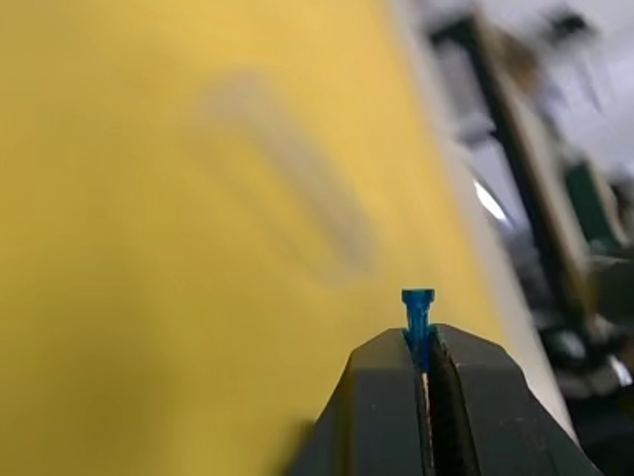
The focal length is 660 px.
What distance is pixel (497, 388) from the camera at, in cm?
Maybe 7.2 cm.
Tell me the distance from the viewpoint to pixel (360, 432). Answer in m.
Maybe 0.065 m.
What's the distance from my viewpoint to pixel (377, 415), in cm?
I'd say 6.7 cm.
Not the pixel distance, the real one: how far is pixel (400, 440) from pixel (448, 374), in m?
Around 0.016 m.
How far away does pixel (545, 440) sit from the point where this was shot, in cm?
Maybe 6.4 cm.
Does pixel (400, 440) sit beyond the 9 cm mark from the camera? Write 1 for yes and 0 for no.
0
